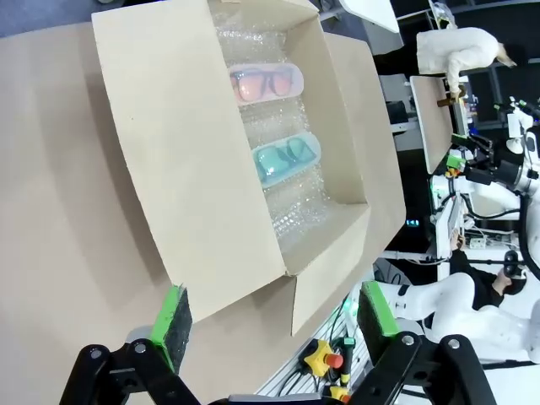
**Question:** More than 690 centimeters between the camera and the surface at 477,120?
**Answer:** nope

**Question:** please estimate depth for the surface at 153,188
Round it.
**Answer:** 28 centimeters

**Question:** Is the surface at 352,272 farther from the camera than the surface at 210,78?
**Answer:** yep

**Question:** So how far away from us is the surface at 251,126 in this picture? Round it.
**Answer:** 46 centimeters

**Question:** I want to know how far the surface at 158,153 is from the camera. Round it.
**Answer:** 28 centimeters

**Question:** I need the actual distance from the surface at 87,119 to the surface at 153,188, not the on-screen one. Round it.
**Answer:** 12 centimeters

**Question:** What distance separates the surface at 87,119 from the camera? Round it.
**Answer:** 29 centimeters

